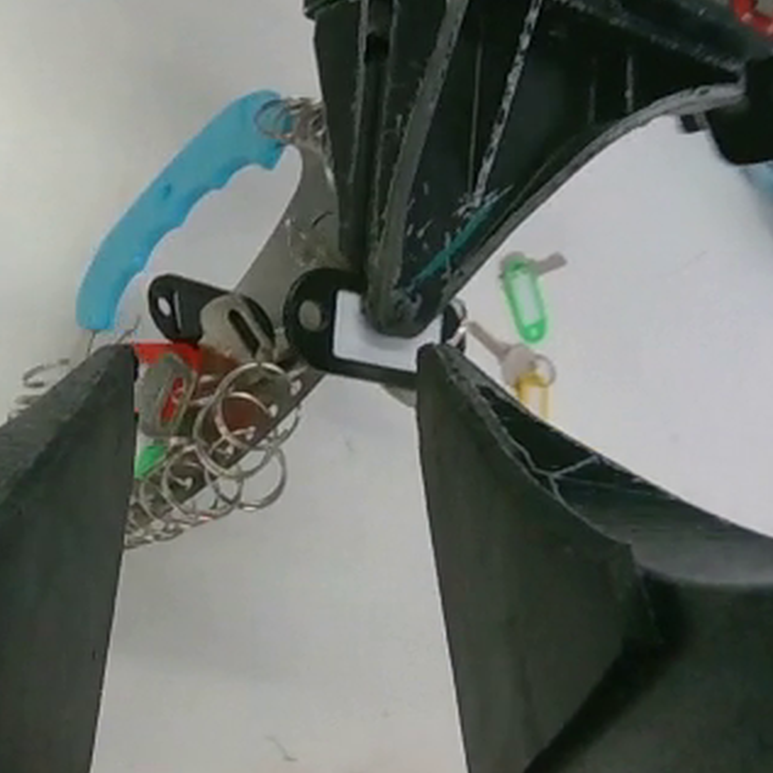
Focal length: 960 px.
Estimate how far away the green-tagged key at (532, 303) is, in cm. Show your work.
Physical size ~ 4.8 cm
Edge pixels: (532, 259), (532, 342)
Size in pixels = 342 - 259 = 83 px
Distance from the camera = focal length * physical size / size in pixels = 960 * 4.8 / 83 = 55.5 cm
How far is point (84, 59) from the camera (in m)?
0.42
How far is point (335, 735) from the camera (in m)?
0.43
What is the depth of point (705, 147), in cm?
66.1
